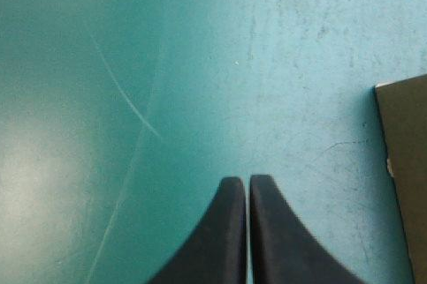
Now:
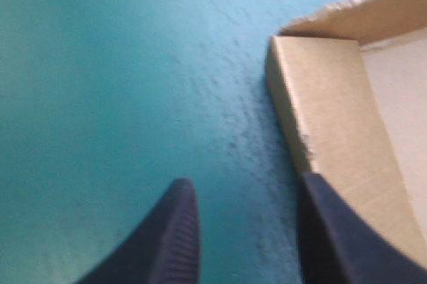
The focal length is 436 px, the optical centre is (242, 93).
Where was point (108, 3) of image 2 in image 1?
out of view
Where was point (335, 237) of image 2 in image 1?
on the gripper
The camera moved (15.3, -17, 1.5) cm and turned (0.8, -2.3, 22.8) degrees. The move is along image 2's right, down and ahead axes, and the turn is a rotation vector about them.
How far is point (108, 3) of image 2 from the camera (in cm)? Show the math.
Same point in image 1: out of view, so can't triangulate
Estimated depth ~ 34.0 cm
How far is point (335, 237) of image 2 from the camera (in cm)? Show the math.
Same point in image 1: it moves with the camera, so can't triangulate
Estimated depth ~ 8.4 cm
